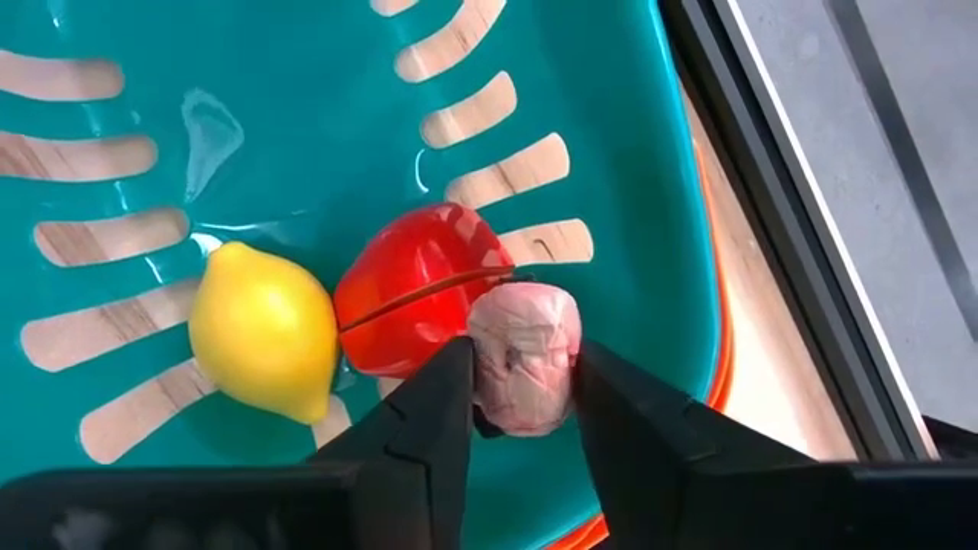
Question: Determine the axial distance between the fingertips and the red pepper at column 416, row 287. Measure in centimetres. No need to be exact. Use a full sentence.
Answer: The forward offset of the red pepper at column 416, row 287 from the gripper's fingertips along the gripper's axis is 4 centimetres.

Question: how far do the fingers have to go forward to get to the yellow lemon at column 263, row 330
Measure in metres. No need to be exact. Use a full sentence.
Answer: Projected onto the approach axis, the distance from the fingertips to the yellow lemon at column 263, row 330 comes to 0.04 metres.

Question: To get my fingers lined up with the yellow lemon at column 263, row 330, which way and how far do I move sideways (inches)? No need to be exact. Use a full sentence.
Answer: The horizontal offset in the image from the tool tip to the yellow lemon at column 263, row 330 is 3 inches left.

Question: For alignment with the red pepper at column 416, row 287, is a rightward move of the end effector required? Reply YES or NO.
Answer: NO

